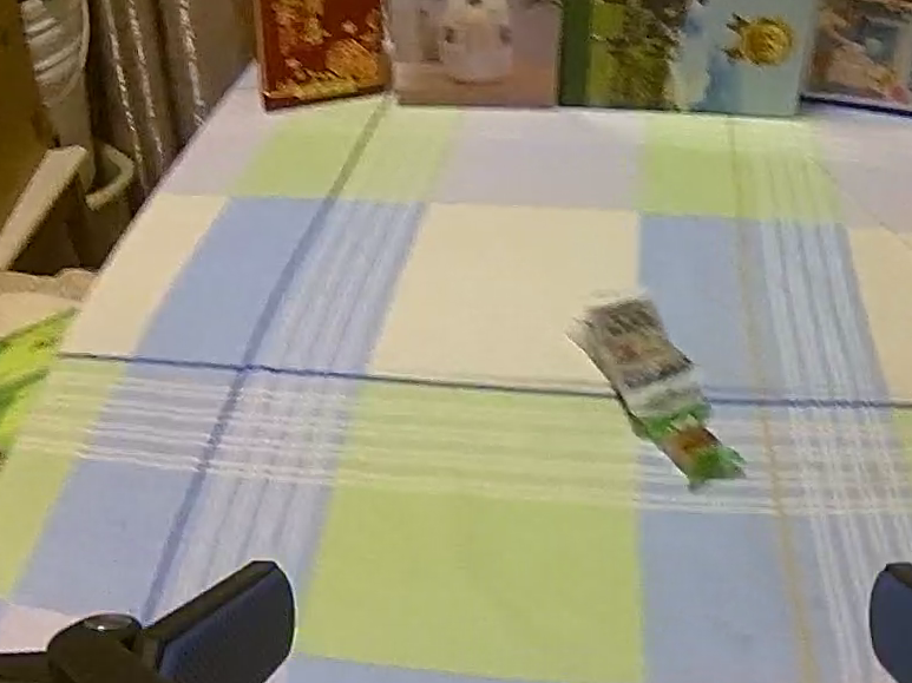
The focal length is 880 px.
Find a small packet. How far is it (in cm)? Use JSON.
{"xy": [656, 388], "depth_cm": 45.1}
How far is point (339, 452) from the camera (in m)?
0.436
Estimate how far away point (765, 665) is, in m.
0.357
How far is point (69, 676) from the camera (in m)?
0.078
